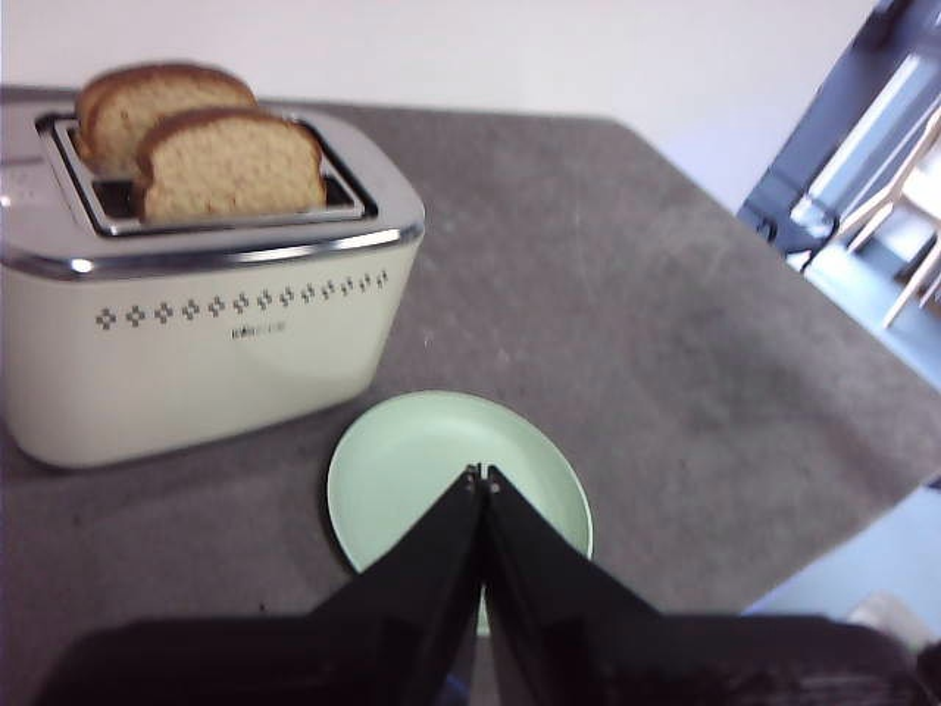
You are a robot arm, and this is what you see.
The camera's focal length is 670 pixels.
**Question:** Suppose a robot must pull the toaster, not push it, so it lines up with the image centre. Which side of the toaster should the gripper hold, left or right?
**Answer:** right

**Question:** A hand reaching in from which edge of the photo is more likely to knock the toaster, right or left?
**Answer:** left

